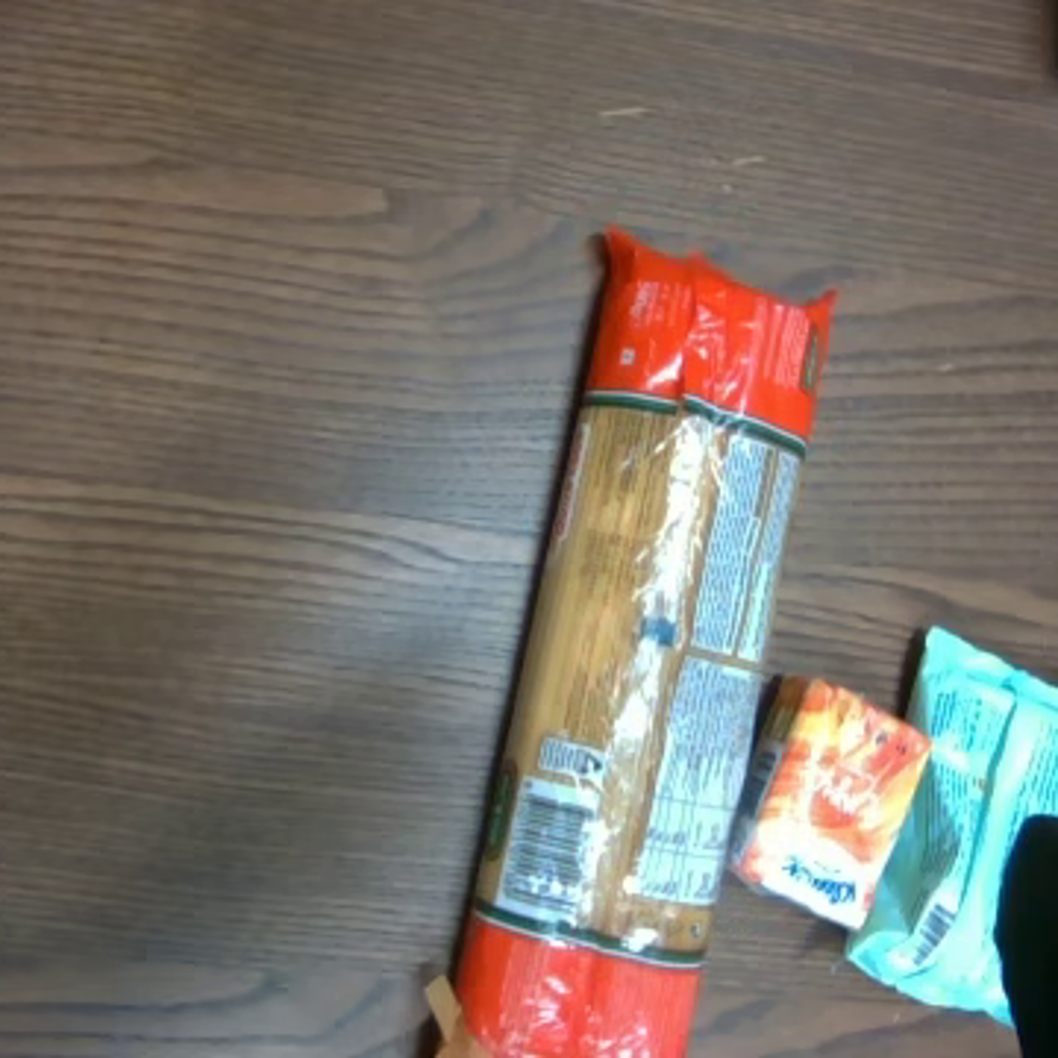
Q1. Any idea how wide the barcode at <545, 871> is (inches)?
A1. It measures about 1.0 inches.

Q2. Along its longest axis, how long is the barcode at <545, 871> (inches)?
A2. Around 1.5 inches, longest side.

